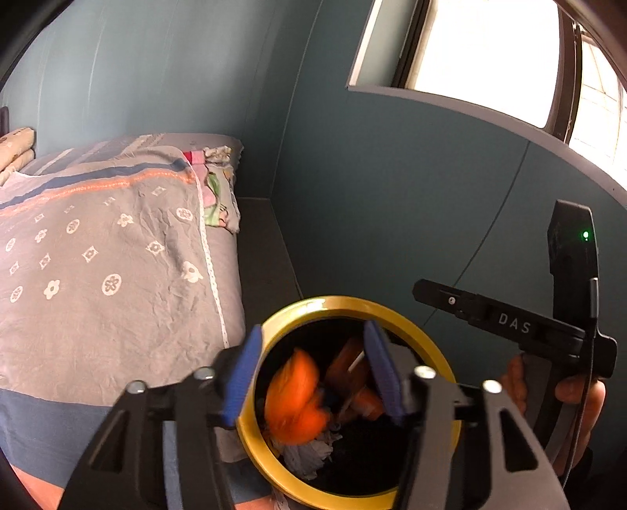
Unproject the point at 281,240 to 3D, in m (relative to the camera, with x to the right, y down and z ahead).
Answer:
(-0.185, -0.150, 1.378)

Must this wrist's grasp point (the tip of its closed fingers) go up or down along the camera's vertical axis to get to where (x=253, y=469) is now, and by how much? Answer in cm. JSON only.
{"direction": "down", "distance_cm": 18.3}

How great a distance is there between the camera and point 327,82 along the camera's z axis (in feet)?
2.733

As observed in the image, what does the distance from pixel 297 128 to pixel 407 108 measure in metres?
0.919

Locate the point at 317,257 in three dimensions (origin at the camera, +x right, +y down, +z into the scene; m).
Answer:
(0.012, -0.038, 0.949)

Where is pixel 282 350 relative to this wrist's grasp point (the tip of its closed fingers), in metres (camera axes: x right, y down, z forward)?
(-0.038, 0.066, 0.147)

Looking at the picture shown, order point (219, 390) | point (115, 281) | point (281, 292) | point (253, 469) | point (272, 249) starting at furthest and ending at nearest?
point (272, 249), point (281, 292), point (115, 281), point (253, 469), point (219, 390)

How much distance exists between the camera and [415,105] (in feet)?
1.367

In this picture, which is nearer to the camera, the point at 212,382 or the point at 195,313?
the point at 212,382

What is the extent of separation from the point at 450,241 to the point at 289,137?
1277 mm

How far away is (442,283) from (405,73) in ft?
2.511

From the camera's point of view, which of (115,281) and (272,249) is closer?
(115,281)

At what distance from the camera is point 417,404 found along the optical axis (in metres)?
0.073

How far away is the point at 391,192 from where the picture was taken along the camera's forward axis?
536mm

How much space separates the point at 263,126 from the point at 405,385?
1.668m

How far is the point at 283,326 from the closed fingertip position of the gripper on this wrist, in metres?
0.150

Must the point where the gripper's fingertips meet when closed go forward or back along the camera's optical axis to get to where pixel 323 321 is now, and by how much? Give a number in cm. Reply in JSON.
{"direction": "forward", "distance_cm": 18.4}

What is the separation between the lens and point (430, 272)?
431mm

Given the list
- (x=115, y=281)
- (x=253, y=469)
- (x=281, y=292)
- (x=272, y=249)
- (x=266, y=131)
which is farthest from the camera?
(x=266, y=131)

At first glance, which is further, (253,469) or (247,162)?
(247,162)

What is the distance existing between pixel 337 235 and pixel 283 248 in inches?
23.27

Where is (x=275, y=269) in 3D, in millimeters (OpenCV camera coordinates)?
(-189, 14, 1179)

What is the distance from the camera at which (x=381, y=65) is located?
62.5 cm

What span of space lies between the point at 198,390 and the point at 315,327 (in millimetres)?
245

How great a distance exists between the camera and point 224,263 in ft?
1.483

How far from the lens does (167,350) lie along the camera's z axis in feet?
0.860

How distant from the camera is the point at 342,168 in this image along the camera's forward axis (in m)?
0.753
